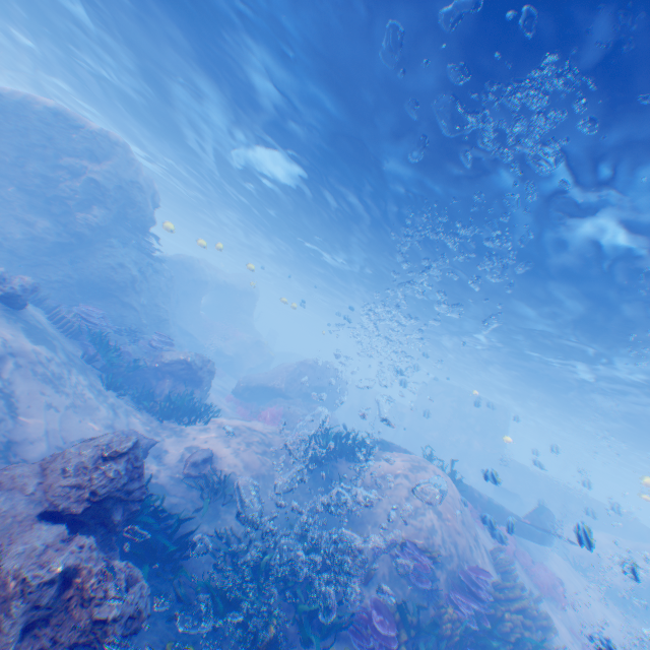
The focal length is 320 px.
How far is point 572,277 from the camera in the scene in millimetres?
12602

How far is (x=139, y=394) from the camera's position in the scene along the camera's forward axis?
1279 centimetres

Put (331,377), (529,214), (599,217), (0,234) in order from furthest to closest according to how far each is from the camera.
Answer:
1. (331,377)
2. (0,234)
3. (529,214)
4. (599,217)

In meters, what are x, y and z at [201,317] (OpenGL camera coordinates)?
(-11.97, 0.74, -31.53)

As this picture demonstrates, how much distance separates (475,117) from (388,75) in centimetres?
260

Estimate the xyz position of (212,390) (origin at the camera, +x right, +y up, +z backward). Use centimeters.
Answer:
(-765, -446, -2214)

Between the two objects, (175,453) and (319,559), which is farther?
(175,453)

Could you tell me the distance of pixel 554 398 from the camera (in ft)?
95.7

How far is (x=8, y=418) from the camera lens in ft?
22.9

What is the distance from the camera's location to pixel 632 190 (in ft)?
27.1

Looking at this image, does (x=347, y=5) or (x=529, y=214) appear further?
(x=529, y=214)

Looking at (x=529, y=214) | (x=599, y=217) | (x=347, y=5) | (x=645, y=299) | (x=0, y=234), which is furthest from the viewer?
(x=0, y=234)

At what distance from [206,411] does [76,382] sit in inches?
203

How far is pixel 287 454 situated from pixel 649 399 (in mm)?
21737

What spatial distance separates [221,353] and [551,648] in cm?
2727

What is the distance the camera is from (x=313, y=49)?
9.23 meters

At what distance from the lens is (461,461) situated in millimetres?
32562

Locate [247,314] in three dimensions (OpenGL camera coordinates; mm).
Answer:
(-9159, 1257, -38312)

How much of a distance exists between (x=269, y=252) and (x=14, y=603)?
31.2m

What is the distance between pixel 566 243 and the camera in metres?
11.1

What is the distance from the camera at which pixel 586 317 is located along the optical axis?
14609mm

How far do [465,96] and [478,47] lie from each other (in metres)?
1.20

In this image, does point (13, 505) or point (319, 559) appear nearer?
point (13, 505)
